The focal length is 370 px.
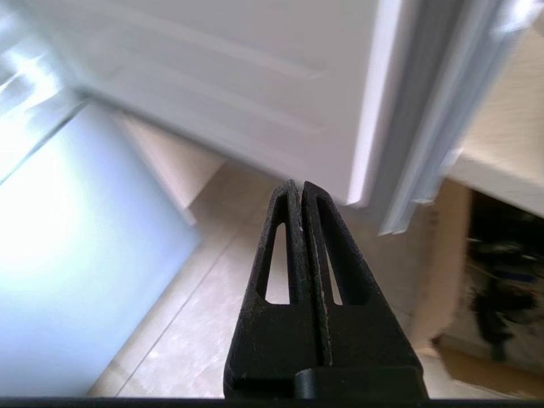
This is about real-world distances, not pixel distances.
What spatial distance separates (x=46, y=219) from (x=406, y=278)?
0.936 meters

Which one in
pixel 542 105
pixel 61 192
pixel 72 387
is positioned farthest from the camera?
pixel 72 387

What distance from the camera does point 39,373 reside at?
81.5 cm

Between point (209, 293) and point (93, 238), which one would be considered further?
point (209, 293)

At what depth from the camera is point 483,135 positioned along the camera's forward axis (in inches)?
14.05

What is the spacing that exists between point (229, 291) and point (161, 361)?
0.280m

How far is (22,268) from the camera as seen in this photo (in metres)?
0.662

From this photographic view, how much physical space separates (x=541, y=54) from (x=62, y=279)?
858mm

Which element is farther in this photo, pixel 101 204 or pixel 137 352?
pixel 137 352

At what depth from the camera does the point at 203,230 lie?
1.257 meters

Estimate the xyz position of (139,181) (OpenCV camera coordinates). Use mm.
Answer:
(-296, -51, 826)

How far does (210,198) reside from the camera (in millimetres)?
1317

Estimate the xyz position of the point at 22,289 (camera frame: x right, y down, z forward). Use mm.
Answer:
(-460, 157, 679)

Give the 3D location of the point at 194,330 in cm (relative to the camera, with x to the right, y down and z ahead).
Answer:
(-23.4, 37.7, 111.6)

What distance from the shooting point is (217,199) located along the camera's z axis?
1.311 m

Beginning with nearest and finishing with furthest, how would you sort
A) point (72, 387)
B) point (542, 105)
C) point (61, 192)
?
point (542, 105) → point (61, 192) → point (72, 387)

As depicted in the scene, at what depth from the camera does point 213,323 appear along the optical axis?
1120 mm

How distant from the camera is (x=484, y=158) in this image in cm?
34.6

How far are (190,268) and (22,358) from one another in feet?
1.722

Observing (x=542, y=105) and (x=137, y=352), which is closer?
(x=542, y=105)

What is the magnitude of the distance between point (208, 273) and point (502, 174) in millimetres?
976

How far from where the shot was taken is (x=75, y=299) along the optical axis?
0.807 metres

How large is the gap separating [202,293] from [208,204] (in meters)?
0.310
